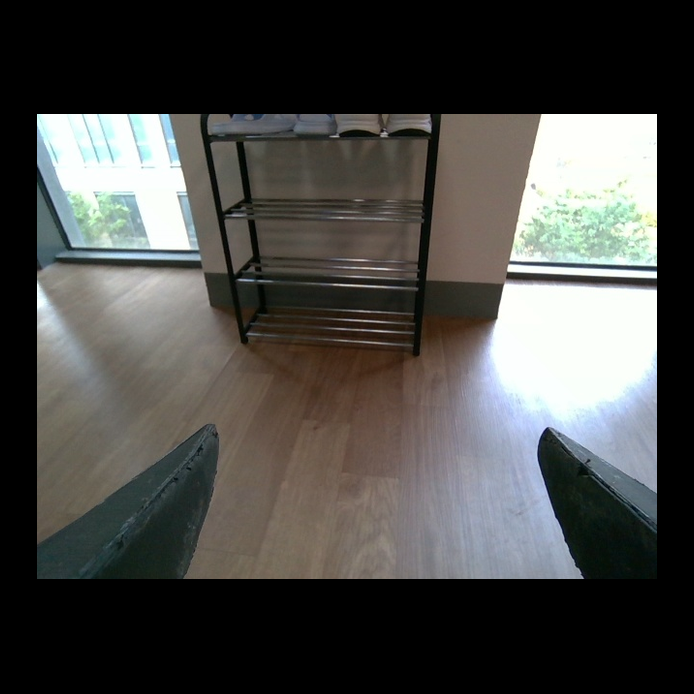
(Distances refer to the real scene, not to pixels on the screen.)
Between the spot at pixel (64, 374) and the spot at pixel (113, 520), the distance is 117.2cm.
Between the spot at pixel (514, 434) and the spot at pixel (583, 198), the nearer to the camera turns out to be the spot at pixel (514, 434).
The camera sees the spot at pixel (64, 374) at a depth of 100.3cm.
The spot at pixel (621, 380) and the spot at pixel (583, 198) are 65.6cm apart.
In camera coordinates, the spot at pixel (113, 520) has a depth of 6.6cm.
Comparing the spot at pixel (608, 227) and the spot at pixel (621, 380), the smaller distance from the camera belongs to the spot at pixel (621, 380).
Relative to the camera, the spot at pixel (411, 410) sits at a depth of 85.9cm.
